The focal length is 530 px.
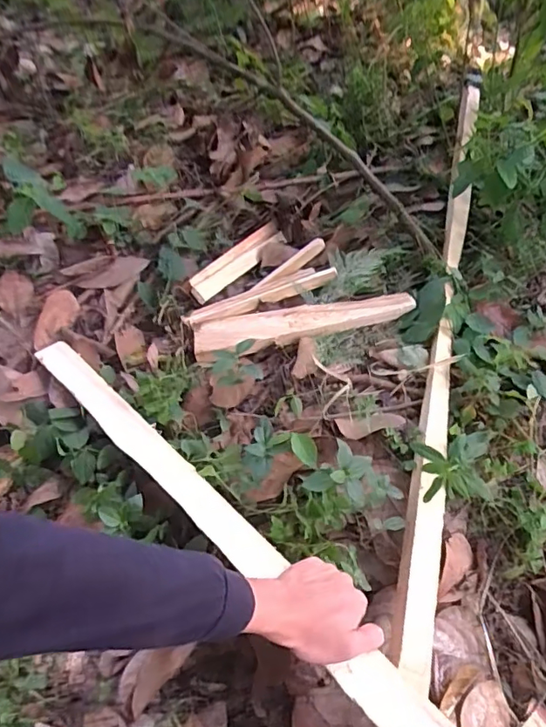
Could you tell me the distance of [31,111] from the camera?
1232mm

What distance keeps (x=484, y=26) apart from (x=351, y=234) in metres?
1.047

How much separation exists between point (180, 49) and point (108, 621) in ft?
4.177

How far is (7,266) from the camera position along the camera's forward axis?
91.4cm

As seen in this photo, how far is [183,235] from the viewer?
0.975m

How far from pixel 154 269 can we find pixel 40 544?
0.665m

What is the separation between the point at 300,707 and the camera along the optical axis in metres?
0.551

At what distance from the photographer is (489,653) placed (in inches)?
22.93

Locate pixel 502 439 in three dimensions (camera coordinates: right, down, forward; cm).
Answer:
(29.8, 9.9, 68.3)

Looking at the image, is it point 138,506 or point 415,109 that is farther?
point 415,109

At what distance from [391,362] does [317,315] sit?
0.143 metres

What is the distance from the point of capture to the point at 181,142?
3.916 ft

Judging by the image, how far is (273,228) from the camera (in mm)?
1023

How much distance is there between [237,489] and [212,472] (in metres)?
0.039

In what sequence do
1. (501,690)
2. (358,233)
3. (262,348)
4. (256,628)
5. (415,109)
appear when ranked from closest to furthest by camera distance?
(256,628) → (501,690) → (262,348) → (358,233) → (415,109)

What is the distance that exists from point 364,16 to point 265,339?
1.258m

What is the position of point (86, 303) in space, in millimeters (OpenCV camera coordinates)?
(-309, -99, 900)

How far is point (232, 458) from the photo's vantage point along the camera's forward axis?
0.689 metres

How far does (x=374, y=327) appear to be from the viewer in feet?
2.739

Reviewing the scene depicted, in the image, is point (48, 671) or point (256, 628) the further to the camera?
point (48, 671)

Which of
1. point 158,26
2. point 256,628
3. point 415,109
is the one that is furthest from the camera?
point 415,109

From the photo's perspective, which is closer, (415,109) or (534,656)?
(534,656)

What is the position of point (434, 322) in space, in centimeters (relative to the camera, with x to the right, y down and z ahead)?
(24.2, -6.0, 79.6)
